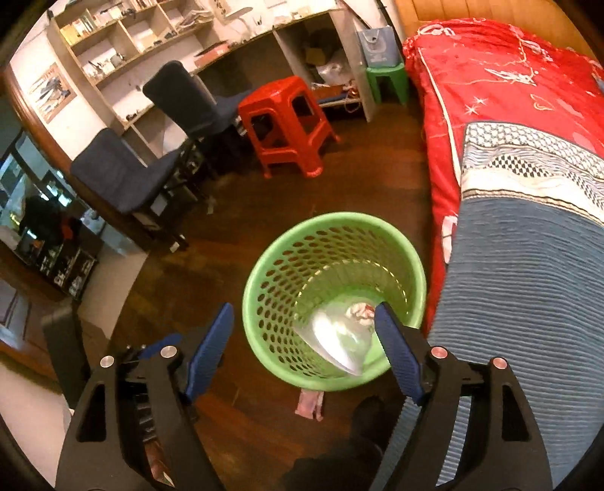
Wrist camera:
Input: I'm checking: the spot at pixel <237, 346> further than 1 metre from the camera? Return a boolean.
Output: False
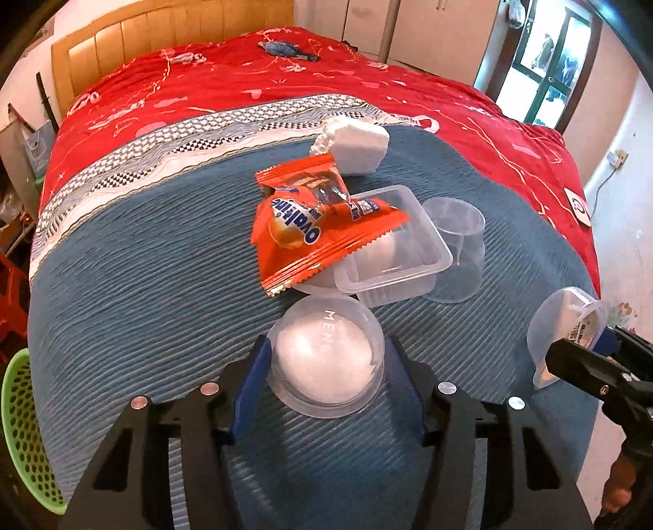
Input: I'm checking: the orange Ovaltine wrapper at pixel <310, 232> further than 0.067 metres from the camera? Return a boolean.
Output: True
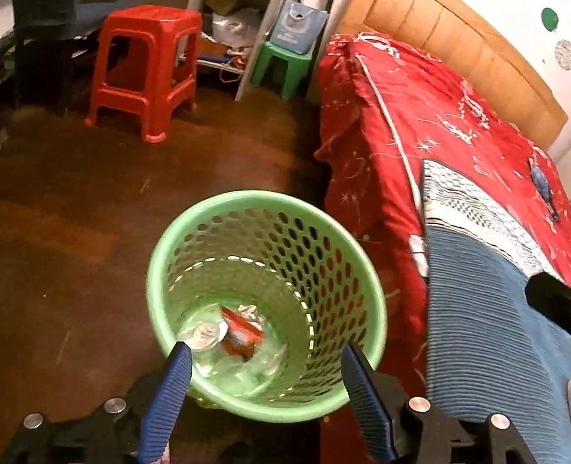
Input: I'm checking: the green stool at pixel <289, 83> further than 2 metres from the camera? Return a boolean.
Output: False
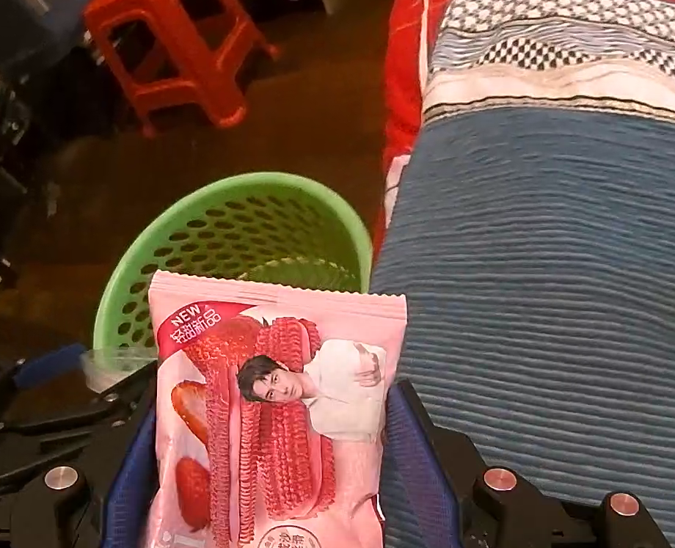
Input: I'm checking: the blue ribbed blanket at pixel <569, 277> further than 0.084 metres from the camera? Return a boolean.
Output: True
